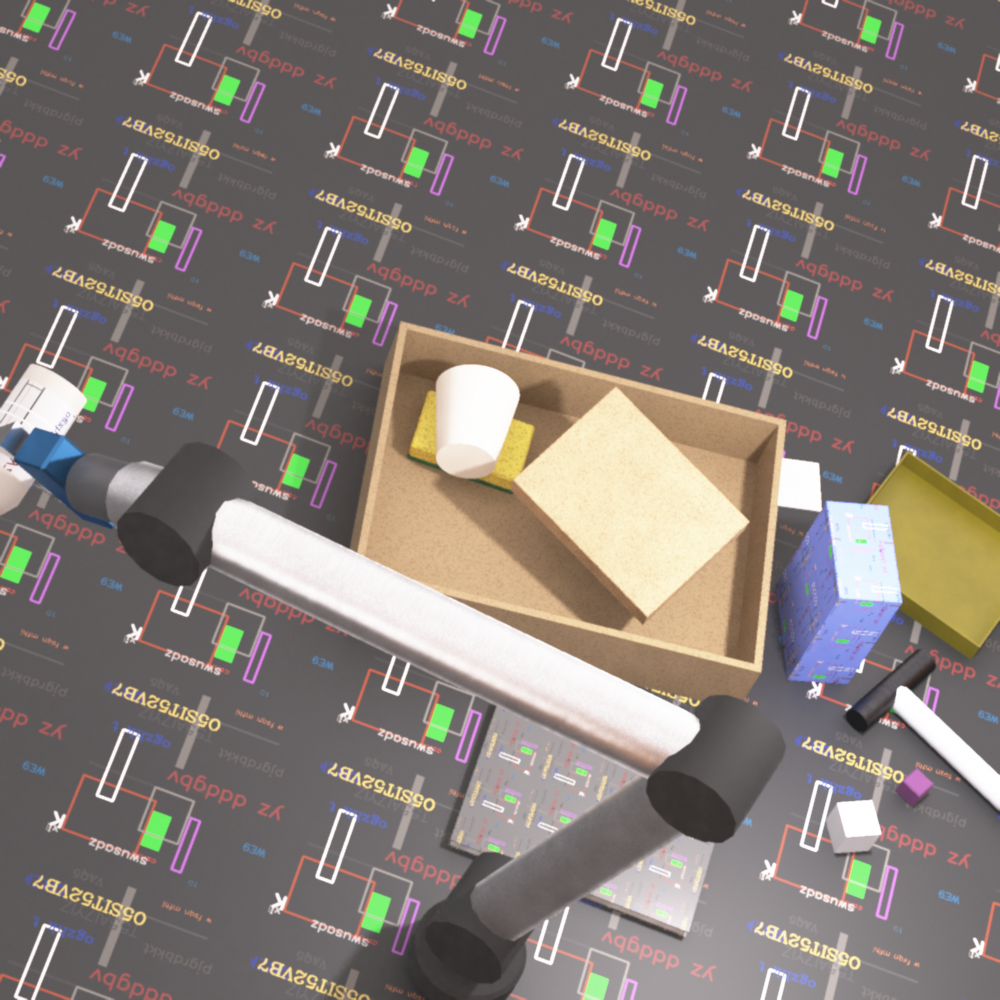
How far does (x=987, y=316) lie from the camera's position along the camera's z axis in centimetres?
355.2

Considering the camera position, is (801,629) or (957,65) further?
(957,65)

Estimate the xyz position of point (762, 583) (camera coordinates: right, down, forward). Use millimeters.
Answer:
(254, 81, 3199)

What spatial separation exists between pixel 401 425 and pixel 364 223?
252mm

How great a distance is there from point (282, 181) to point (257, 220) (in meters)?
0.060

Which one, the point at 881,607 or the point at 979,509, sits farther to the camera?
the point at 979,509

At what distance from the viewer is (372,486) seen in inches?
123.98

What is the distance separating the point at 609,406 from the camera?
3.194 meters

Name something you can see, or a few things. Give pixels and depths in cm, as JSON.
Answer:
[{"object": "box", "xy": [838, 592], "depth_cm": 311.2}, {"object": "tile", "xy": [800, 485], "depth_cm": 336.6}]

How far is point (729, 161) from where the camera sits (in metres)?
3.582

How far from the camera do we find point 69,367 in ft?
10.595

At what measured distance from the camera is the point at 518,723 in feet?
10.238

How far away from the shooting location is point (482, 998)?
9.628ft

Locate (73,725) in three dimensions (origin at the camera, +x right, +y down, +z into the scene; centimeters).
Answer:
(-38.9, 20.6, 301.9)

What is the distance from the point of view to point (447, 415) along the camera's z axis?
3.229 metres

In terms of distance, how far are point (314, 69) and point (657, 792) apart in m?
1.214

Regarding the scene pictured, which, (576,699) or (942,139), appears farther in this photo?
(942,139)

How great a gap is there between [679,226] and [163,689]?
82.2 cm
